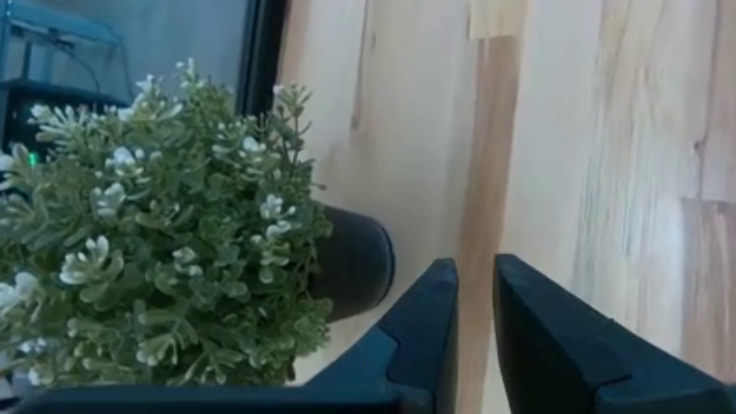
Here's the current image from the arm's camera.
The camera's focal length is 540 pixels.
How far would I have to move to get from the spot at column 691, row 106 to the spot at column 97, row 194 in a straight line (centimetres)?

24.9

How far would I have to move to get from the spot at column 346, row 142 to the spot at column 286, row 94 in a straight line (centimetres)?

14.4

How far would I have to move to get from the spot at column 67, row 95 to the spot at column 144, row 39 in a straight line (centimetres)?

41.5

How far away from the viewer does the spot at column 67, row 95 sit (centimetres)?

247.7

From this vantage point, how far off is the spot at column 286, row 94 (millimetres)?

248

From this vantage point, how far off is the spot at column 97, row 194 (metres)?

0.201

